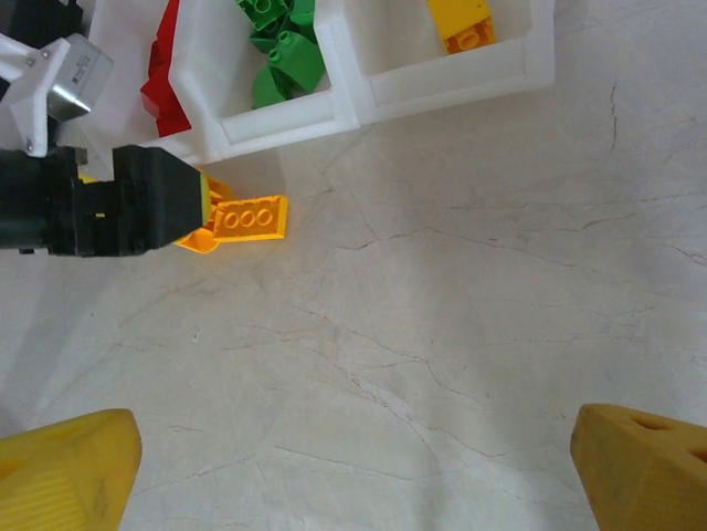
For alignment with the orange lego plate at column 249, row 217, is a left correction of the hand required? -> yes
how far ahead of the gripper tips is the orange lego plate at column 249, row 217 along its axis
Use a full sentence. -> The approach-axis offset between the TCP and the orange lego plate at column 249, row 217 is 25.5 cm.
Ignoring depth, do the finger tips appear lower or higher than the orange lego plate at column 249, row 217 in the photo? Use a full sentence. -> The finger tips are lower in the photo.
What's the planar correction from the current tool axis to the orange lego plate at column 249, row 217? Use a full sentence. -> To center the orange lego plate at column 249, row 217 on the tool axis, the gripper moves 8.1 cm left and 4.3 cm down.
